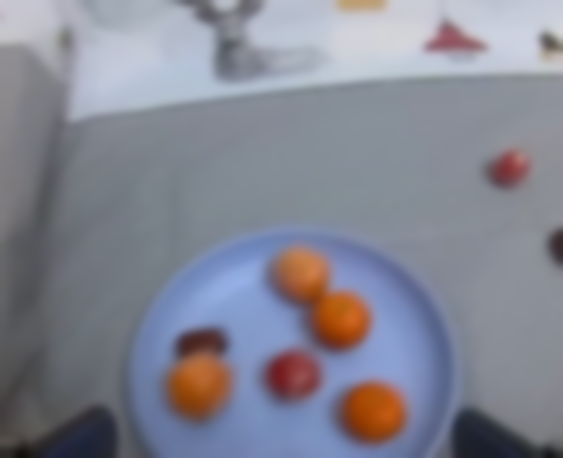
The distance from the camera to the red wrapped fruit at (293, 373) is 286 mm.
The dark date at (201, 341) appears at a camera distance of 306 mm.
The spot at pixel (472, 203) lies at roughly 396 mm from the camera.
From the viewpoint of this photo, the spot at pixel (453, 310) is 333 mm away.
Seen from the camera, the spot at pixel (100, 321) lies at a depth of 342 mm.
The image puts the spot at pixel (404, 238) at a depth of 377 mm.
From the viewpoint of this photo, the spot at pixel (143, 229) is 397 mm away.
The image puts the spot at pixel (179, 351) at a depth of 306 mm.
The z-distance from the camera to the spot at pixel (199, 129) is 472 mm.
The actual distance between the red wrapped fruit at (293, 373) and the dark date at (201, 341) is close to 61 mm.
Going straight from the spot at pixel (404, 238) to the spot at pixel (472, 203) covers 71 mm.
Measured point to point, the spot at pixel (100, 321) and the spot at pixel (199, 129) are 210 mm apart.
